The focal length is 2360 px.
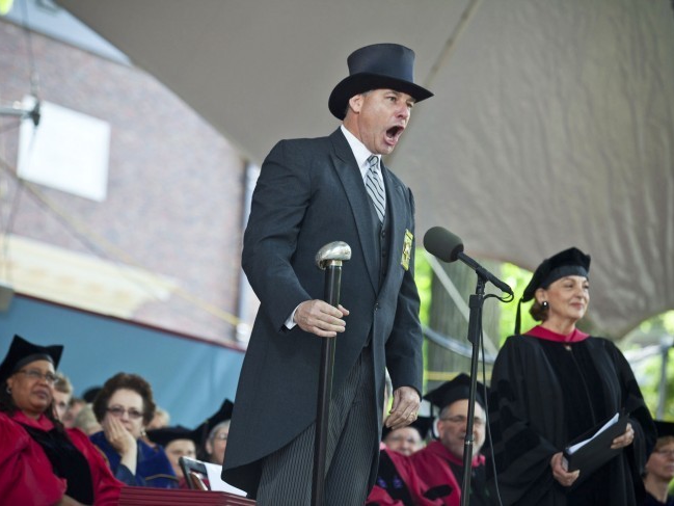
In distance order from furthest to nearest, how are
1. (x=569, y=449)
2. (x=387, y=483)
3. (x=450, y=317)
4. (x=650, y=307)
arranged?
(x=450, y=317)
(x=650, y=307)
(x=387, y=483)
(x=569, y=449)

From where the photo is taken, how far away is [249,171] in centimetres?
4699

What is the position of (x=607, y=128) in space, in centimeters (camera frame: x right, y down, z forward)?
(174, -80, 1521)

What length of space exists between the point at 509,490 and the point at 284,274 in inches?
155

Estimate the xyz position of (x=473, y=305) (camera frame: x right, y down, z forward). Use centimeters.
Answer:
(45, 17, 779)

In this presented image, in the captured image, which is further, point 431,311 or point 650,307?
point 431,311

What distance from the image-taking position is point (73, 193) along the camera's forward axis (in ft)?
133

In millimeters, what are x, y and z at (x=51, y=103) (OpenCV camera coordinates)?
(-4810, -2519, 39726)

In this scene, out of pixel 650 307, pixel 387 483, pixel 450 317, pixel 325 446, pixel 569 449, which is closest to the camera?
pixel 325 446

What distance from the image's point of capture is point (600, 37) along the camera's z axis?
47.8ft

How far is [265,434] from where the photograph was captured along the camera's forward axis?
6663 mm

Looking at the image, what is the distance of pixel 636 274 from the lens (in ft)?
52.5

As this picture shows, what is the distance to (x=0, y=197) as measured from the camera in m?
38.1

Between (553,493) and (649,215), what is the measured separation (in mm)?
5764

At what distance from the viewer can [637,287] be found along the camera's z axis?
16.1m

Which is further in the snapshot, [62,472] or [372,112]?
[62,472]

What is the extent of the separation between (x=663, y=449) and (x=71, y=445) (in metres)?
4.96

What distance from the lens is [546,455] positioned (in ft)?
33.3

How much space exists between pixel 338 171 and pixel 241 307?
38.8 metres

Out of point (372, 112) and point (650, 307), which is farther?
point (650, 307)

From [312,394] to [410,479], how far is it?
7.46 metres

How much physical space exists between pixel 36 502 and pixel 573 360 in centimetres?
252

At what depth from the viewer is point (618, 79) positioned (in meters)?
14.9
